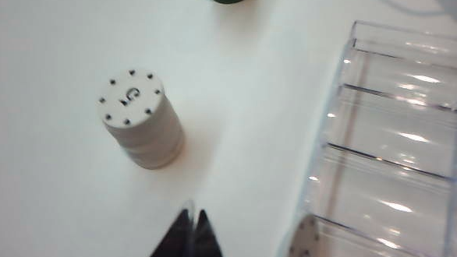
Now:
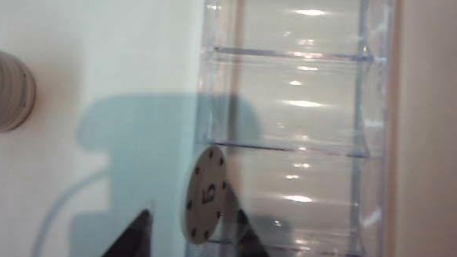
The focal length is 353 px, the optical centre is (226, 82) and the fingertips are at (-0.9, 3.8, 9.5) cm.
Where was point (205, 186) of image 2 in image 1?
[303, 247]
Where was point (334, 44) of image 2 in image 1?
[430, 164]
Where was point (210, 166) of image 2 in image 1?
[307, 235]
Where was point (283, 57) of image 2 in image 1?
[384, 164]
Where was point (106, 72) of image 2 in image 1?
[238, 143]
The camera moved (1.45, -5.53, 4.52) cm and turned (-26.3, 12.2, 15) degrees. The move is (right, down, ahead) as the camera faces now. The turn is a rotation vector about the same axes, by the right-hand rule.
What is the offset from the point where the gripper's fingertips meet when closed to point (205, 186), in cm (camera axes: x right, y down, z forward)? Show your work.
Same point in image 1: (303, 247)
Lens distortion: small
Without the rotation = (303, 247) rotated by (26.3, -12.2, -15) degrees = (238, 61)
Parallax in y = 61 - 186 = -125 px
Pixels from centre = 61 - 82 = -21 px
Depth = (focal length · move down - pixels from centre · move ahead) / parallax = (353 · (-5.53) - (-21) · 4.52) / (-125) = (-1952.09 - (-94.92)) / (-125) = -1857.17 / (-125) = 14.9 cm
Right of the camera = (x - centre x) · depth / focal length = (205 - 226) · 14.9 / 353 = -0.9 cm
Down from the camera = (y - centre y) · depth / focal length = (186 - 82) · 14.9 / 353 = 4.4 cm
From the fingertips = (right, down, depth) - fingertips = (-0.9, 4.4, 14.9) - (-0.9, 3.8, 9.5) = (0.0, 0.6, 5.4) cm
Is that point where the fingertips would close? no
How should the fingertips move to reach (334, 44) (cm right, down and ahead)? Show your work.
Same point in image 1: (430, 164)
Lens distortion: small
Without the rotation = (430, 164) rotated by (26.3, -12.2, -15) degrees = (336, -43)
Parallax in y = -43 - 44 = -87 px
Pixels from centre = -43 - 82 = -125 px
Depth = (focal length · move down - pixels from centre · move ahead) / parallax = (353 · (-5.53) - (-125) · 4.52) / (-87) = (-1952.09 - (-565)) / (-87) = -1387.09 / (-87) = 15.9 cm
Right of the camera = (x - centre x) · depth / focal length = (334 - 226) · 15.9 / 353 = 4.9 cm
Down from the camera = (y - centre y) · depth / focal length = (44 - 82) · 15.9 / 353 = -1.7 cm
From the fingertips = (right, down, depth) - fingertips = (4.9, -1.7, 15.9) - (-0.9, 3.8, 9.5) = (5.8, -5.5, 6.4) cm
Is that point where the fingertips would close? no
